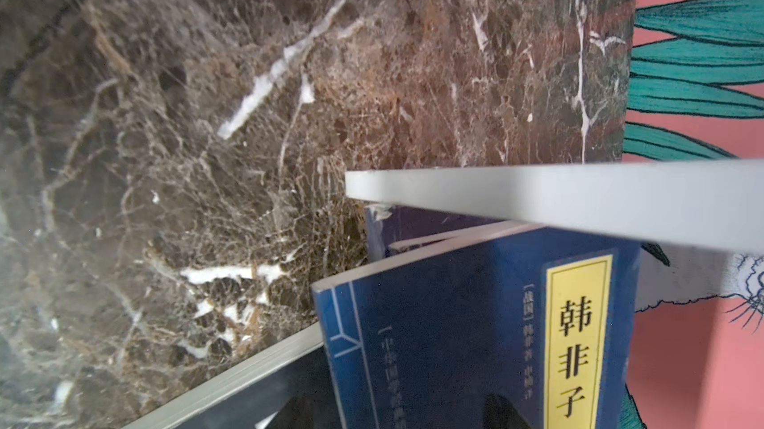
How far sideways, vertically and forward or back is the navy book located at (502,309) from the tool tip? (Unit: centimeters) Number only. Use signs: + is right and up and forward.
[+4.2, +1.5, +2.9]
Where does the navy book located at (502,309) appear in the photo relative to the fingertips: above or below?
above
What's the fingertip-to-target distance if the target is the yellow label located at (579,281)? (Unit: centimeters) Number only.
9.0
